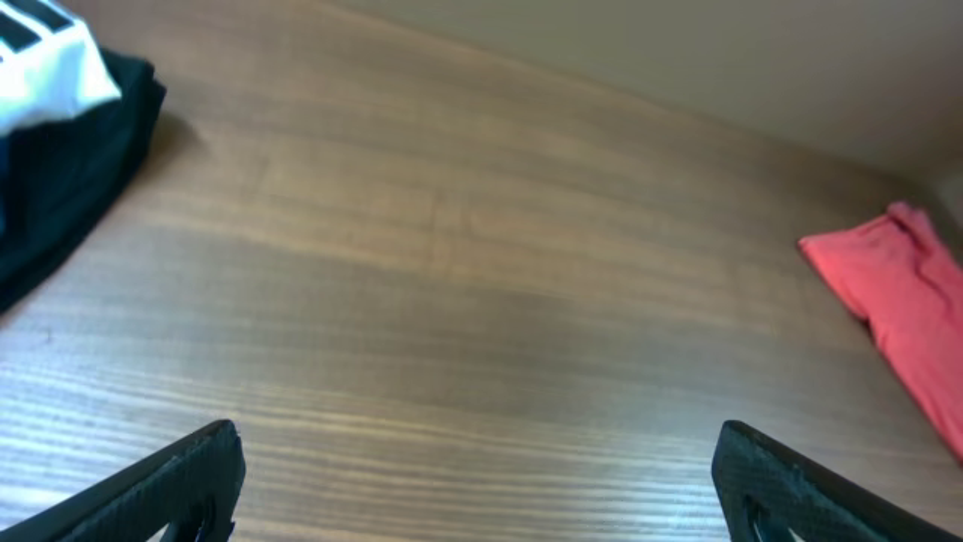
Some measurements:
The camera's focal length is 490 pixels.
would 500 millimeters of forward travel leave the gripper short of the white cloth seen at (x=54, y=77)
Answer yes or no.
no
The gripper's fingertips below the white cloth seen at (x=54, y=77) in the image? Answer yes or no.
Yes.
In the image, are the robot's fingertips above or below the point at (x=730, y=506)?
The robot's fingertips appear above the point at (x=730, y=506) in the image.
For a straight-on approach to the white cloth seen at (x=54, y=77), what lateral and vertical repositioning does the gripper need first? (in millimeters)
300 millimeters to the left and 46 millimeters up to line up with the white cloth seen at (x=54, y=77).
